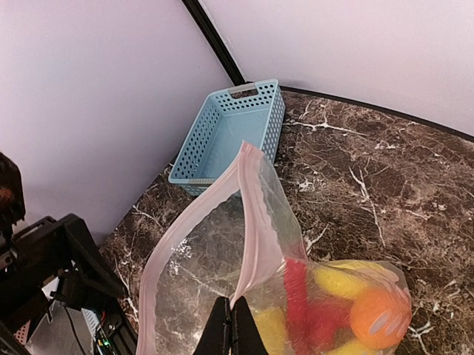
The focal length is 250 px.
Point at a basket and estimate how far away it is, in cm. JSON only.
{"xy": [246, 112], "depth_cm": 68.0}
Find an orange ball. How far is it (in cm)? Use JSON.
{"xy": [381, 312], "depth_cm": 21.3}
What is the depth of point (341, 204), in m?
0.418
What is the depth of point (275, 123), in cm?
54.9
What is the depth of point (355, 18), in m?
0.379
